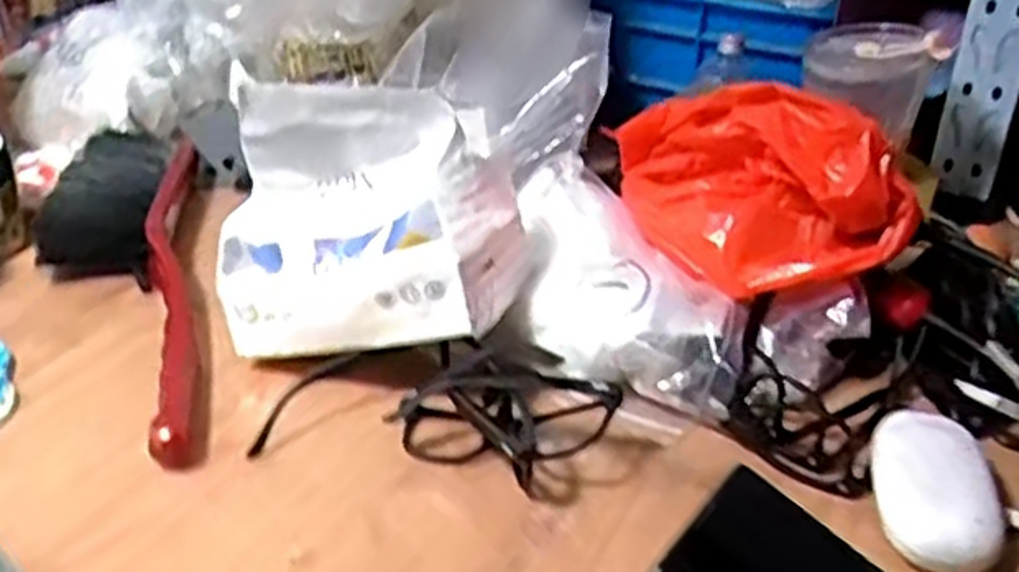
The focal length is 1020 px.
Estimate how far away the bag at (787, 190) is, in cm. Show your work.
Endpoints: (621, 194), (917, 194)
Physical size ≈ 17.1 cm
Size in the image = 917 - 621 = 296 px
Distance from the camera = focal length · physical size / size in the image = 1020 · 17.1 / 296 = 58.9 cm
